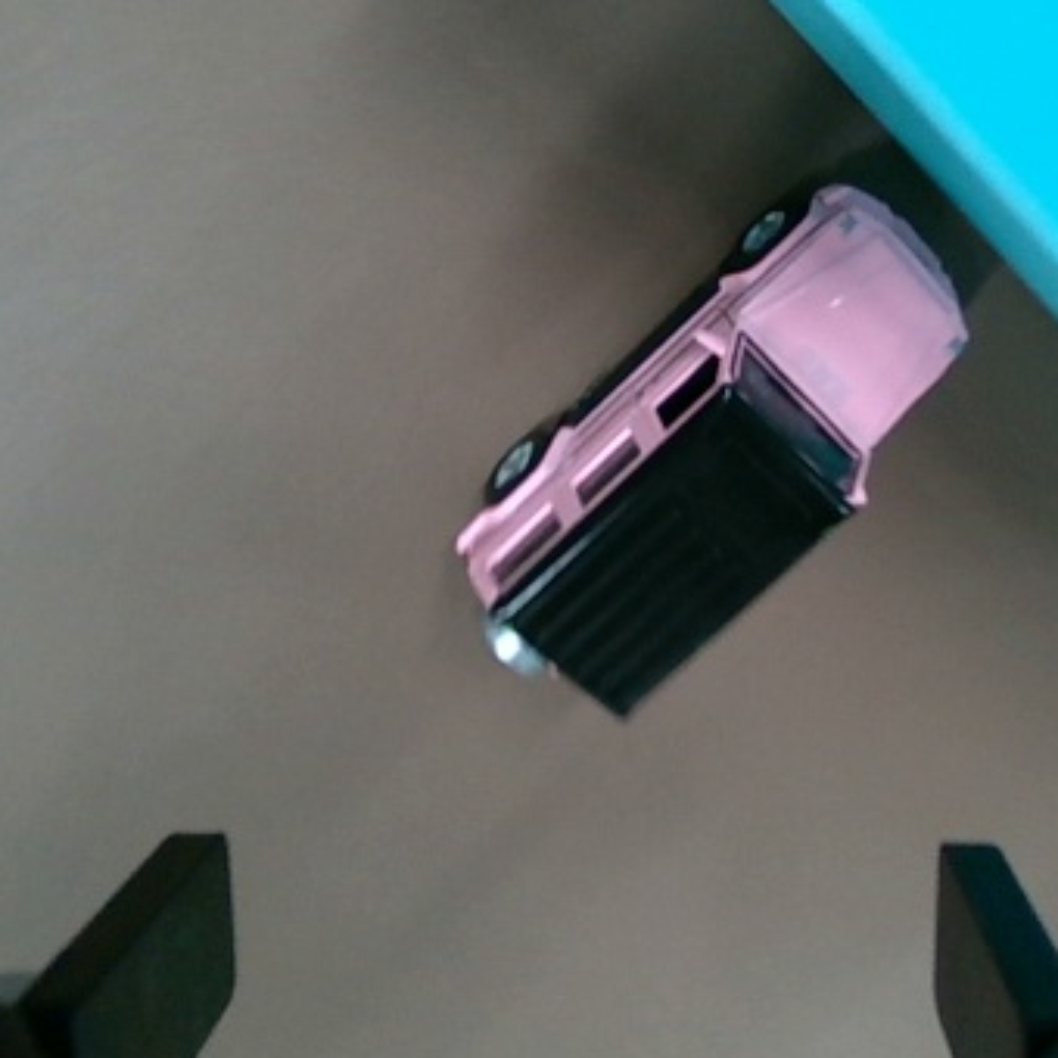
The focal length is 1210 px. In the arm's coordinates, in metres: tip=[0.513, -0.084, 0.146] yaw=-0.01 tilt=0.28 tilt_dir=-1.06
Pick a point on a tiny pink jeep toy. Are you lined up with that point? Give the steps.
Tiny pink jeep toy: pixel (636, 524)
Spot straight below the gripper: (550, 549)
Error right in the picture ≈ 0.018 m
Error up in the picture ≈ 0.007 m
Picture right, in the arm's axes = (cos(yaw), sin(yaw)) = (cos(-0.01), sin(-0.01)) = (1.000, -0.010)
Picture up, in the arm's axes = (-sin(yaw), cos(yaw)) = (0.010, 1.000)
Move = error right × picture right + error up × picture up = 0.018 × (1.000, -0.010) + 0.007 × (0.010, 1.000) = (0.018, 0.007) m
Goal = tip + move = (0.513, -0.084) + (0.018, 0.007) = (0.531, -0.077) m
Length of the move = √(0.018² + 0.007²) = 0.019 m
Lined up (within 0.02 m)? 0.019 < 0.02, so yes
